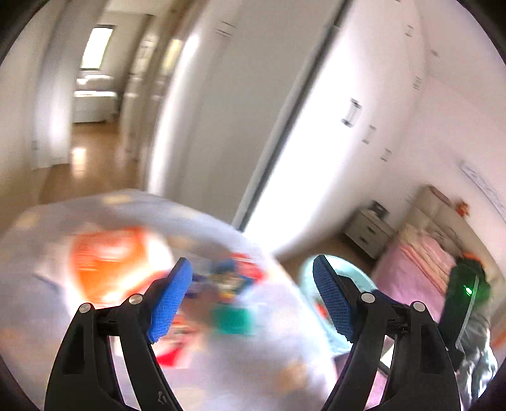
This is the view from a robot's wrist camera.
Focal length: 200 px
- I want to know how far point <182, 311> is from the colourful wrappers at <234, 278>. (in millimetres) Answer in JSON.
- {"answer_mm": 87}
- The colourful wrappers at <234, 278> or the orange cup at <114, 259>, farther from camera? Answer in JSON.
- {"answer": "colourful wrappers"}
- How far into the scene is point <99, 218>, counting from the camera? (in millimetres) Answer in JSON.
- {"answer_mm": 240}
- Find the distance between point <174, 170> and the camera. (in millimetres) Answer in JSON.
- {"answer_mm": 1049}
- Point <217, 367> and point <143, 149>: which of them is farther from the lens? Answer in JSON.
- {"answer": "point <143, 149>"}
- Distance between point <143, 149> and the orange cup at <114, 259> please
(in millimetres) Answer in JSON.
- {"answer_mm": 1128}
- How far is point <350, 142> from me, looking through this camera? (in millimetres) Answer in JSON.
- {"answer_mm": 894}
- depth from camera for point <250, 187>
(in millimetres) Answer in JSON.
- {"answer_mm": 676}
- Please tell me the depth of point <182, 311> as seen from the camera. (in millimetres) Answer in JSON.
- {"answer_mm": 204}
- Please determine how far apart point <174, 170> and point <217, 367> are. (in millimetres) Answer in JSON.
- {"answer_mm": 1058}
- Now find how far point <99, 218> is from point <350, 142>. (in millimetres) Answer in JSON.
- {"answer_mm": 1068}
